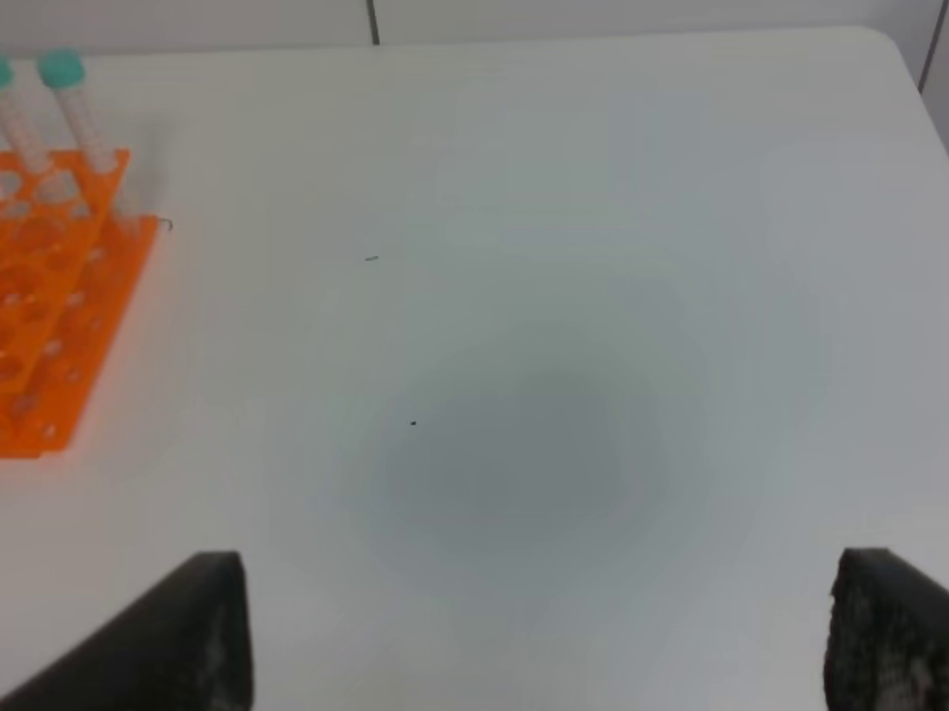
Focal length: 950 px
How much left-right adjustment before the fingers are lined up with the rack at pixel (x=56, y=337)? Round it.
22cm to the left.

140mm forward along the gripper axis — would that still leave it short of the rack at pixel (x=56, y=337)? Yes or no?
Yes.

